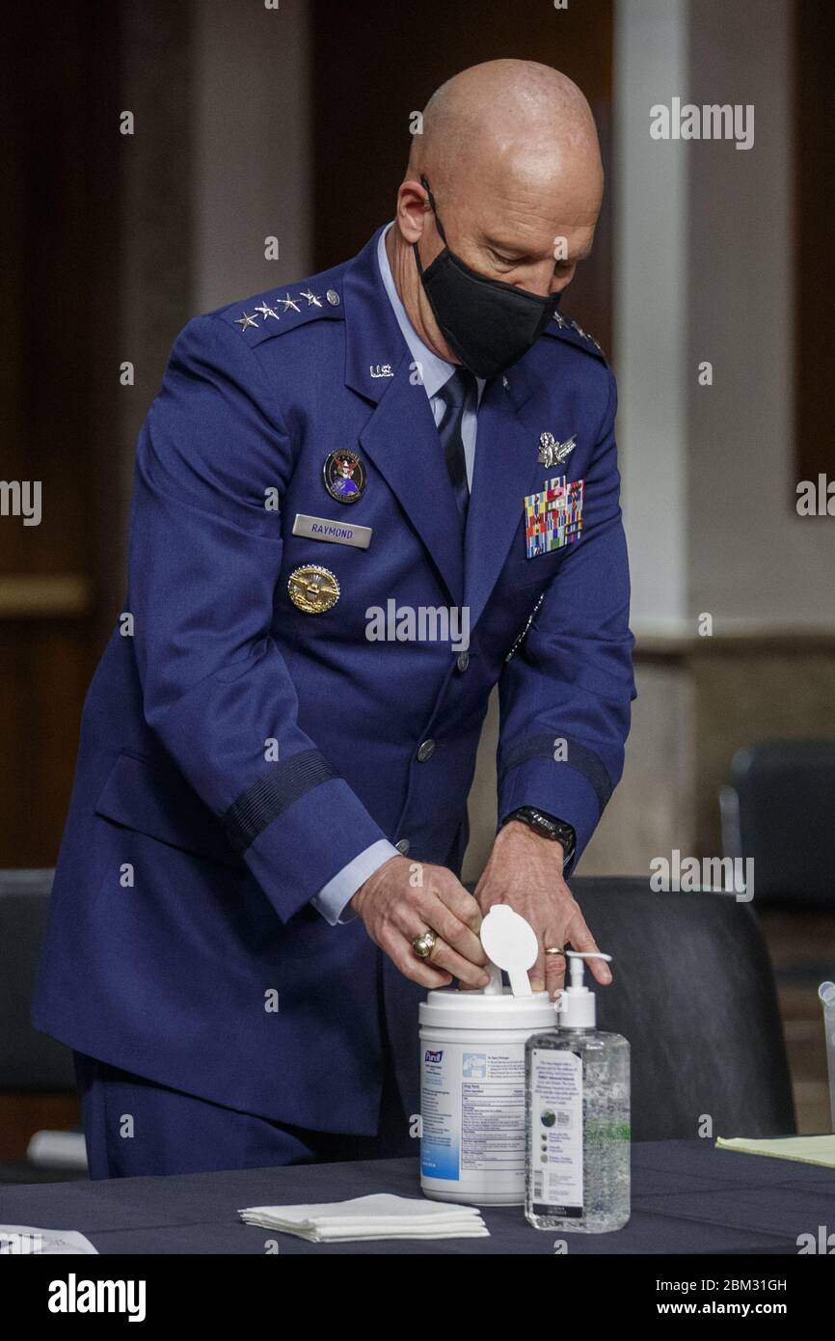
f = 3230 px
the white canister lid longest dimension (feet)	0.4
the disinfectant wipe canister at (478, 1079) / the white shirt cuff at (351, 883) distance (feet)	1.1
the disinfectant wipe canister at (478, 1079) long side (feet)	0.8
